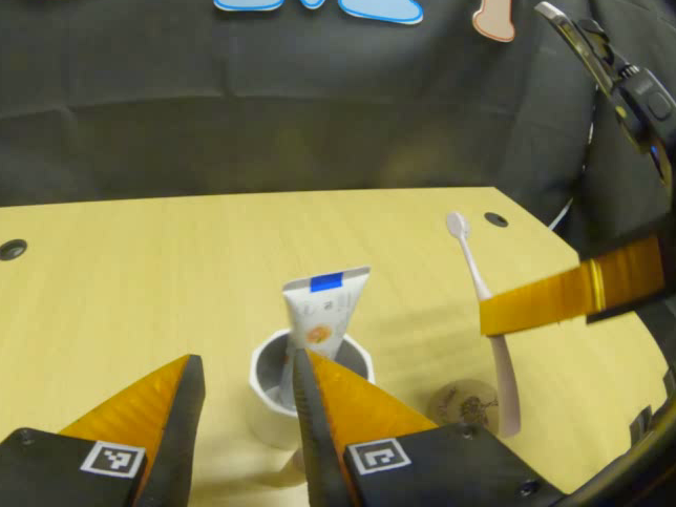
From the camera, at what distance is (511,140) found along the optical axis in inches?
30.67

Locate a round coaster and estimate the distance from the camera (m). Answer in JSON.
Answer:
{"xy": [464, 403], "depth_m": 0.297}

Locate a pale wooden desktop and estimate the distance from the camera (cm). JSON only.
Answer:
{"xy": [120, 297], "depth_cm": 31.1}

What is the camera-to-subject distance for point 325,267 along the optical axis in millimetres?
436

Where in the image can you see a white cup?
[275, 397]

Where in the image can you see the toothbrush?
(503,371)

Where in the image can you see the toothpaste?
(321,310)

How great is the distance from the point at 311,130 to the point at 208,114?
19.1 cm

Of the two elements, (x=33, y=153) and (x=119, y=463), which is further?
(x=33, y=153)

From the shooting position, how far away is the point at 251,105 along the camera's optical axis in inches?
20.20

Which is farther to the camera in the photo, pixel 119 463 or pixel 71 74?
pixel 71 74

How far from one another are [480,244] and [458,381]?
32.0cm

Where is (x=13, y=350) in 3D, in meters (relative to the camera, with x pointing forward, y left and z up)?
(0.204, 0.308, -0.127)

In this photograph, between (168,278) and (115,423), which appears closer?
(115,423)

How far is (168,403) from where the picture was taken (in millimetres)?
98

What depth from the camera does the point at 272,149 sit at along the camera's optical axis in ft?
1.893

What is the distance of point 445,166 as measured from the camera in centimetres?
75.0

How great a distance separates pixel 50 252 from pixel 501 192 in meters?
0.981

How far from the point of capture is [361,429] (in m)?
0.096

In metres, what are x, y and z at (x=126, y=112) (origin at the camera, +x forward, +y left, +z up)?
(0.434, 0.343, 0.270)

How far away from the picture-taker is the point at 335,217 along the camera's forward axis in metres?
0.553

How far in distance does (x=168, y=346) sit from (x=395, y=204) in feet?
1.627
